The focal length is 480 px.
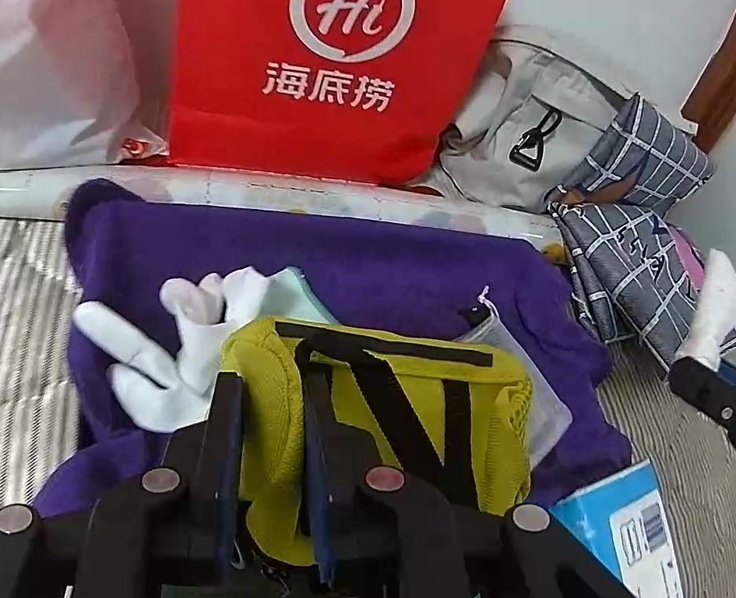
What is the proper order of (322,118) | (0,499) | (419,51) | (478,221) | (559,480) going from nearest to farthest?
(0,499) < (559,480) < (419,51) < (322,118) < (478,221)

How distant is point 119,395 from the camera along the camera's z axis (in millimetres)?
219

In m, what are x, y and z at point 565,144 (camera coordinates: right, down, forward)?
(0.194, -0.140, 0.413)

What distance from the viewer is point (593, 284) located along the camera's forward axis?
399 millimetres

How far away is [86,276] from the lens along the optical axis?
23.6 centimetres

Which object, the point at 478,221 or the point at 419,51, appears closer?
the point at 419,51

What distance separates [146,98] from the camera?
1.092 feet

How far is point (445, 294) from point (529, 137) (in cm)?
17.7

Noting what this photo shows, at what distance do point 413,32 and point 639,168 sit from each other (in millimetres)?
270

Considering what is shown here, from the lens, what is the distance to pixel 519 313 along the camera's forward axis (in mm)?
379

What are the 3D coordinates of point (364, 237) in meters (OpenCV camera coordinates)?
(-0.002, -0.043, 0.334)

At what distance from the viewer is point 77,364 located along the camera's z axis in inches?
7.92

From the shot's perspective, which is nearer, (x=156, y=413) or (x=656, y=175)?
(x=156, y=413)

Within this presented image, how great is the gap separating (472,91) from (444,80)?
0.238 feet

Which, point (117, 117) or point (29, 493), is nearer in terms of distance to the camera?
point (29, 493)

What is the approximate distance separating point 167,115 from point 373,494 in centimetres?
35.4

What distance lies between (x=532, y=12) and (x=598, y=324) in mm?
322

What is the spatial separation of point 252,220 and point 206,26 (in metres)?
0.136

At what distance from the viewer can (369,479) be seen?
0.254ft

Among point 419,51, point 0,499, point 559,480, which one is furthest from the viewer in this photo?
point 419,51

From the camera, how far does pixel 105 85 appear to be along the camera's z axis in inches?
10.43

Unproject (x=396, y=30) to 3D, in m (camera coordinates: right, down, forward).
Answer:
(0.027, -0.184, 0.295)

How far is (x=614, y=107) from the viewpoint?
392 millimetres
